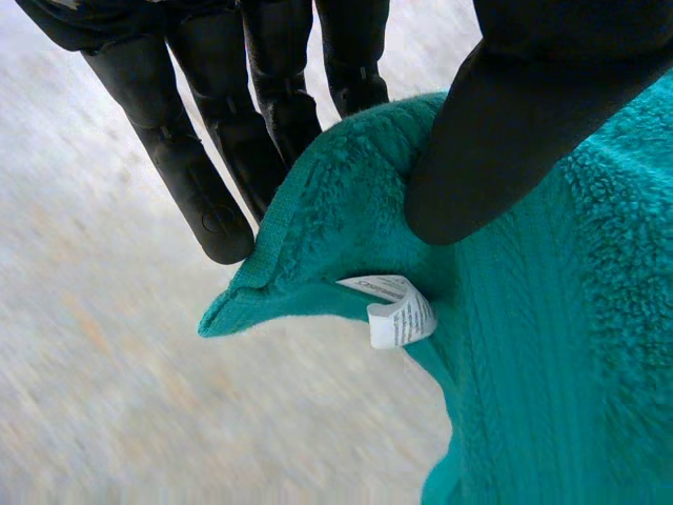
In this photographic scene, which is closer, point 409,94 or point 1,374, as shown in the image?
point 1,374

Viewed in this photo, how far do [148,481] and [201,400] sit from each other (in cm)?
12.2

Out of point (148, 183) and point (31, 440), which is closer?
point (31, 440)

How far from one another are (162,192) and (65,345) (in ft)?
0.896

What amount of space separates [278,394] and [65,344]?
31.7 centimetres

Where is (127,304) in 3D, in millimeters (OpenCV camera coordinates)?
(-319, 74, 624)

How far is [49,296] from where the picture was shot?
612 mm

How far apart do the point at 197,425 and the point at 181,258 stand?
0.831ft

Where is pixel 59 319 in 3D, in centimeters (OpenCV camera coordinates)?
(-41.1, 9.3, 60.4)

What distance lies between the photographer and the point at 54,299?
611mm

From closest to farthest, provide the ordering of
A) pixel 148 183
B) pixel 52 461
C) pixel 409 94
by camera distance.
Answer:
pixel 52 461 → pixel 148 183 → pixel 409 94

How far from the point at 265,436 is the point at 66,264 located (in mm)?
399

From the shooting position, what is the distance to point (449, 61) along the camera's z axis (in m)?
0.846

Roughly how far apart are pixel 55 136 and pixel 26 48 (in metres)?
0.185

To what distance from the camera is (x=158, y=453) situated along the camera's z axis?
1.881ft

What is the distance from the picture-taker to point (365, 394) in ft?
2.088

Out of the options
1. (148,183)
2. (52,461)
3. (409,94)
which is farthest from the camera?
(409,94)

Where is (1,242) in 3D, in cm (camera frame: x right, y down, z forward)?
(-51.3, -2.1, 62.4)

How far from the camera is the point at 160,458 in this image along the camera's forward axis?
0.572 m

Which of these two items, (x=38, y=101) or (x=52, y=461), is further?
(x=38, y=101)

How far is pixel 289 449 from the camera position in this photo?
23.58 inches

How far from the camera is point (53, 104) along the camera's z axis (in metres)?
0.700

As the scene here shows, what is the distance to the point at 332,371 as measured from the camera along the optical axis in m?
0.639
